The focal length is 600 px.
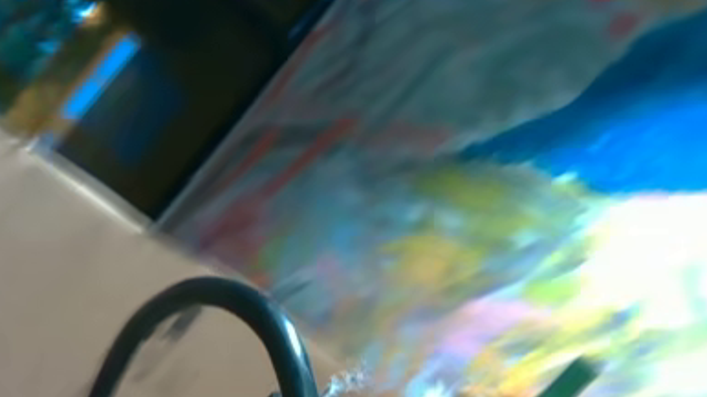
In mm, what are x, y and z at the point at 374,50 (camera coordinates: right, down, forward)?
(67, -497, 2024)

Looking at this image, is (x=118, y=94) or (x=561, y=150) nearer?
(x=561, y=150)

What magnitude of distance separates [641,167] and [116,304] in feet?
3.33

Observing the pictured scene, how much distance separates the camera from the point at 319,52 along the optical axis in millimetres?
2258

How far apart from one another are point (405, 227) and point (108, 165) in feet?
3.89

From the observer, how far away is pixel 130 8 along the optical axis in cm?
201.7

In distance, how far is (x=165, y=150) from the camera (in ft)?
7.15

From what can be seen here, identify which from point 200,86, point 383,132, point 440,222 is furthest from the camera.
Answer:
point 200,86

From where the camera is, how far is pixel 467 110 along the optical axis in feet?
5.18

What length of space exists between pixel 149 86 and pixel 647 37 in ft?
5.16

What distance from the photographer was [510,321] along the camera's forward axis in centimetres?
116.0

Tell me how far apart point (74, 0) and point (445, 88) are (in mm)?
1244

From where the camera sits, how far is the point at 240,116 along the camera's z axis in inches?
91.47

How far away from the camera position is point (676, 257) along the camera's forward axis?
3.451ft

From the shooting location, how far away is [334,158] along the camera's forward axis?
1802 mm

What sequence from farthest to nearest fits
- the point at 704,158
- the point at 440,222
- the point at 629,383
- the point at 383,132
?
the point at 383,132, the point at 440,222, the point at 704,158, the point at 629,383

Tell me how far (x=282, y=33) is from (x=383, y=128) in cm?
82.5

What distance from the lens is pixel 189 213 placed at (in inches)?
84.64

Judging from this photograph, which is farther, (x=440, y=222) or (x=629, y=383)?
(x=440, y=222)

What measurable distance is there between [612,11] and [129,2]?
1.51 m

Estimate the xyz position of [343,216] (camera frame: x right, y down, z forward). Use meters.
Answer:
(-0.031, 0.051, 1.627)

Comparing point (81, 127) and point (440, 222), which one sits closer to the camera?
point (440, 222)

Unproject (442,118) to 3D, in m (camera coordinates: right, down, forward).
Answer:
(0.234, -0.215, 1.620)
